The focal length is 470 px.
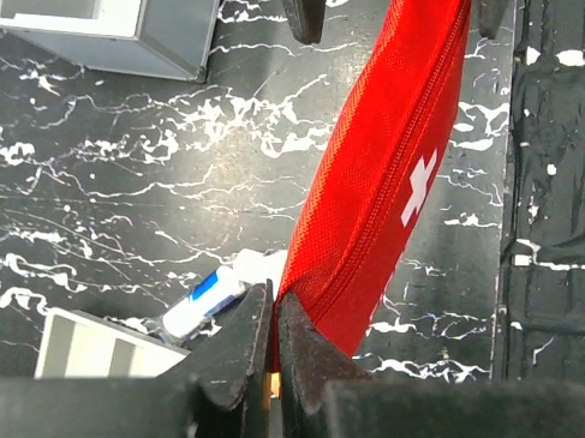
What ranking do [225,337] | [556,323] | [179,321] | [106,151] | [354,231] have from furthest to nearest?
[106,151] > [179,321] > [556,323] > [354,231] > [225,337]

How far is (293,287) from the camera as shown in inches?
5.53

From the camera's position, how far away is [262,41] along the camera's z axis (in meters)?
0.460

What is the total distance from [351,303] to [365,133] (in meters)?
0.059

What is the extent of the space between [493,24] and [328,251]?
4.27 inches

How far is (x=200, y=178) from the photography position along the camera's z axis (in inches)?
18.58

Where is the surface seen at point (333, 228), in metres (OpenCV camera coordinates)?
(0.013, 0.003, 0.149)

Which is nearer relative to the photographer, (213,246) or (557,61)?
(557,61)

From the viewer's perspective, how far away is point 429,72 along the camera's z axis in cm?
17.1

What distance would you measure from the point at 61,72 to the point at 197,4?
0.657 ft

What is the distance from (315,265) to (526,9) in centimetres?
36.1

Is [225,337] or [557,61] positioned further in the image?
[557,61]

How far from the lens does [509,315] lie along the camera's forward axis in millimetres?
385

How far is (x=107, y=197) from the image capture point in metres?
0.504

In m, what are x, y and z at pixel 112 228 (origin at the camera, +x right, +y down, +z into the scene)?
(-0.193, 0.010, 0.500)

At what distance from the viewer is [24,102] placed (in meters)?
0.546

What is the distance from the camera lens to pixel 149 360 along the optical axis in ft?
1.561

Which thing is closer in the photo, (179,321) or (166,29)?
(166,29)

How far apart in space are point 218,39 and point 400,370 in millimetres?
360

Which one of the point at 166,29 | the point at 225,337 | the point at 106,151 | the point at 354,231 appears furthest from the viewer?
the point at 106,151

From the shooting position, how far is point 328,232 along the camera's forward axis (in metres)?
0.148

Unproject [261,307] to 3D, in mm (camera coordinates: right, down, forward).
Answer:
(-8, 23, 123)

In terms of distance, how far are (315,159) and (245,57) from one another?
0.410 ft
